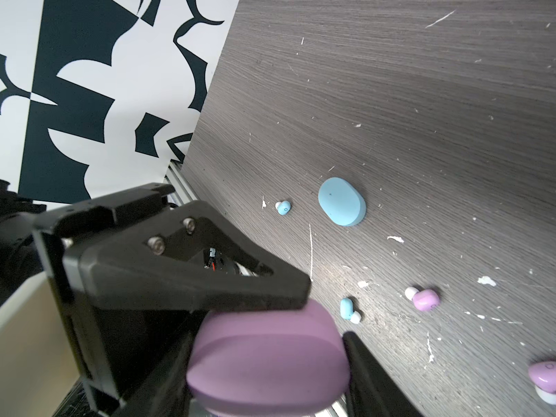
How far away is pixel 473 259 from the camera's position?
213 millimetres

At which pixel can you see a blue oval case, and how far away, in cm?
[341, 202], 27.3 cm

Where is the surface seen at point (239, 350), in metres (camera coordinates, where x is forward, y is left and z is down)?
(0.079, 0.013, 0.045)

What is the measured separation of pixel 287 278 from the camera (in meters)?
0.10

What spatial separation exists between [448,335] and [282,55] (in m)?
0.43

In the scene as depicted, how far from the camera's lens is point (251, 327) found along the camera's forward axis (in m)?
0.08

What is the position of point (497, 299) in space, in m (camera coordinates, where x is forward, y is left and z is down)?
(0.200, -0.183, 0.070)

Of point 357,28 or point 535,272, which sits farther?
point 357,28

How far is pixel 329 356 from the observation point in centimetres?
7.8

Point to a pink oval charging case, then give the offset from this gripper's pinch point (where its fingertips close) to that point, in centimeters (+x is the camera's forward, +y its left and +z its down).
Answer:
(266, 364), offset (-1.7, 0.1, -0.2)

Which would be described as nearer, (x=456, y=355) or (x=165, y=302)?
(x=165, y=302)

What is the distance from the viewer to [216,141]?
52.4 centimetres

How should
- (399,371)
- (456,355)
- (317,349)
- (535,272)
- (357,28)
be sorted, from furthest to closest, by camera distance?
1. (357,28)
2. (399,371)
3. (456,355)
4. (535,272)
5. (317,349)

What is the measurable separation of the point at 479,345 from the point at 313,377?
21.2 cm

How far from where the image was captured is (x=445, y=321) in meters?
0.22

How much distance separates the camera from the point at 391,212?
0.861ft

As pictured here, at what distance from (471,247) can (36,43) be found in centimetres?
69.8

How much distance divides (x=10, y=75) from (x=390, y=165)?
0.64 meters

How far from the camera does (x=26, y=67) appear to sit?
15.96 inches
